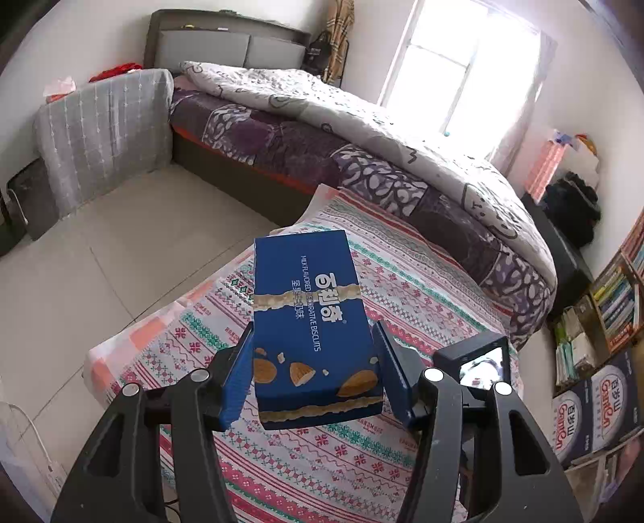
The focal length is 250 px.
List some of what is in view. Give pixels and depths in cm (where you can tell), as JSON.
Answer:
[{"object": "grey covered seat", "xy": [104, 129]}, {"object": "patterned tablecloth", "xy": [402, 290], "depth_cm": 44.4}, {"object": "purple quilt", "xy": [302, 149], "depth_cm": 67.7}, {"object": "blue biscuit box", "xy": [310, 318], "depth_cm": 11.6}]

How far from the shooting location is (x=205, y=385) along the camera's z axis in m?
0.071

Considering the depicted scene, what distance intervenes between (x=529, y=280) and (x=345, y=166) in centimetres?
61.4

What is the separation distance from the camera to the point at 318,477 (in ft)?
0.698

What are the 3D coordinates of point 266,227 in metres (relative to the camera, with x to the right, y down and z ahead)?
(-0.185, -0.145, 0.892)

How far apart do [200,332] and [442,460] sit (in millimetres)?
324

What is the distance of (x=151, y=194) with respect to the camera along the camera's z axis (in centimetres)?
88.2

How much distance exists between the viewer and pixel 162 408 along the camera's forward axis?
0.201ft

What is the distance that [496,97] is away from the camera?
1498 mm

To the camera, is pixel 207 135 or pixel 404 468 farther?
pixel 207 135

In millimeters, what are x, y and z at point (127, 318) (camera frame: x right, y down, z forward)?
(-534, 147, 538)

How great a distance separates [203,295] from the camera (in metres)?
0.339

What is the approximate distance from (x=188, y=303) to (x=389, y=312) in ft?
1.068

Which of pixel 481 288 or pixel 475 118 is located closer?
pixel 481 288

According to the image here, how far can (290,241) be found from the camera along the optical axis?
0.474 feet

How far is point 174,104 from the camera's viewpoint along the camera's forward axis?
0.828m

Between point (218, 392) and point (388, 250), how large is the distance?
1.612 ft

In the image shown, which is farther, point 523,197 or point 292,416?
point 523,197
